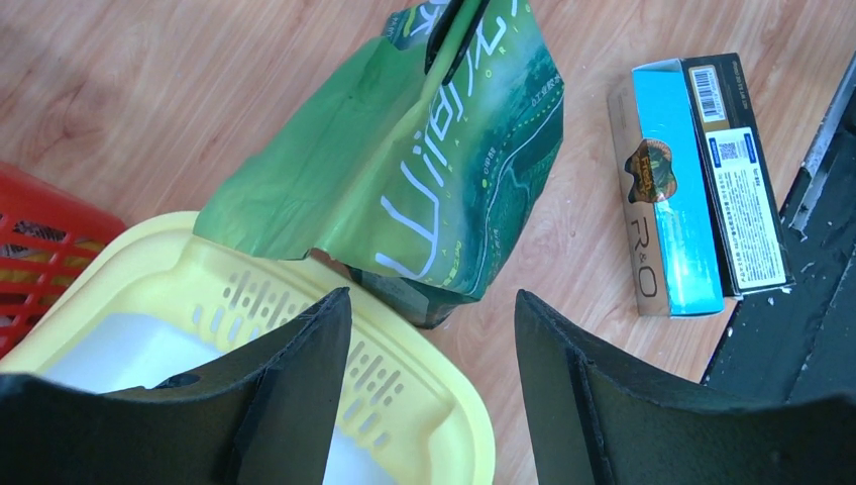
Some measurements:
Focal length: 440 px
which direction does the box near (697, 192) need to be dragged to reach the green bag near (397, 177), right or left?
[a] left
[b] right
Answer: a
In this wrist-camera image, is the box near (697, 192) closer to the camera than the green bag near (397, 177) or farther from it?
[a] closer
[b] farther
Answer: b
